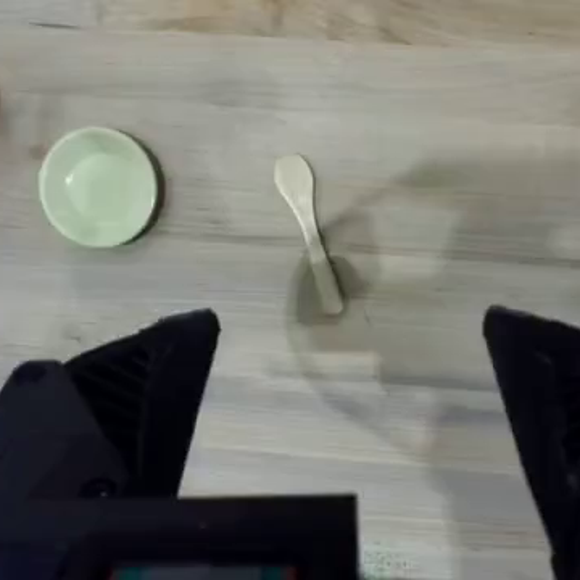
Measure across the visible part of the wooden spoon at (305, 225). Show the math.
Physical size ≈ 10.9 cm
Edge pixels: (288, 155), (327, 313)
Apparent size = √((327 - 288)² + (313 - 155)²) = 163 px
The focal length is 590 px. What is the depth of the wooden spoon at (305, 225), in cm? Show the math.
Depth = focal length · physical size / apparent size = 590 · 10.9 / 163 = 39.5 cm
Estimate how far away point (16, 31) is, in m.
0.39
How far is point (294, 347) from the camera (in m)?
0.41
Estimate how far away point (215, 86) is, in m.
0.39
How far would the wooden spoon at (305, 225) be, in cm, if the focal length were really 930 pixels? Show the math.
Depth = focal length · physical size / apparent size = 930 · 10.9 / 163 = 62.2 cm
